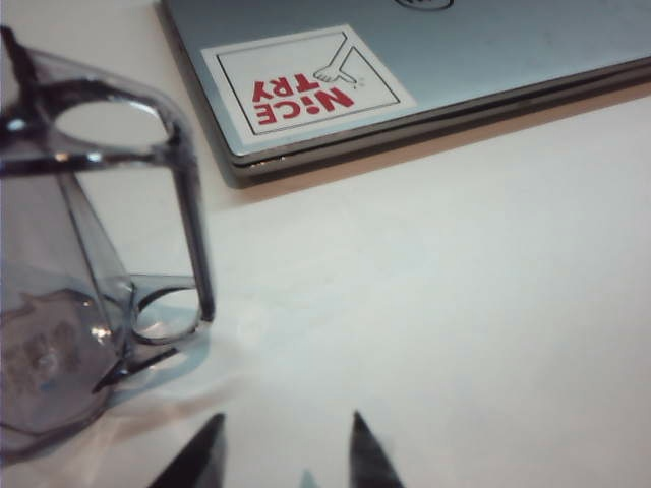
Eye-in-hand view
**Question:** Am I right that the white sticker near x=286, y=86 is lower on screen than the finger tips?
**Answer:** no

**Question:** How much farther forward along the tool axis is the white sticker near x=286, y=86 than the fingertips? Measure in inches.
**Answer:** 7.2 inches

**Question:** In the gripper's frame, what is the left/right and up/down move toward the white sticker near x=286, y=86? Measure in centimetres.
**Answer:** 1.7 centimetres left / 3.5 centimetres up

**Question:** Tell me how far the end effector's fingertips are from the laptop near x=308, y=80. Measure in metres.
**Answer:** 0.193 metres

